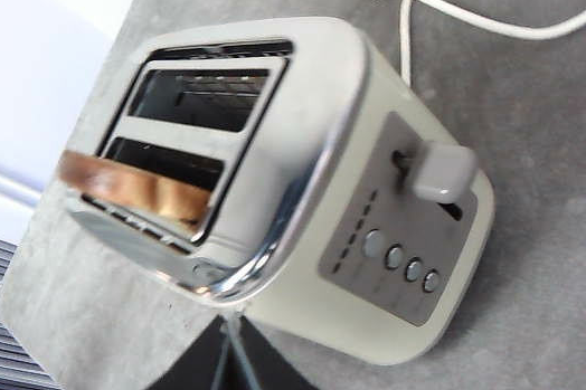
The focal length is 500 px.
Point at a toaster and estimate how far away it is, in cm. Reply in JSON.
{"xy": [338, 227], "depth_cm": 23.0}
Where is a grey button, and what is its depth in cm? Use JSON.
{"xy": [413, 272], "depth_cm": 27.3}
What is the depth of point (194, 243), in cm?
24.9
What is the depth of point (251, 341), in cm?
11.2
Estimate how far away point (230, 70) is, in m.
0.290
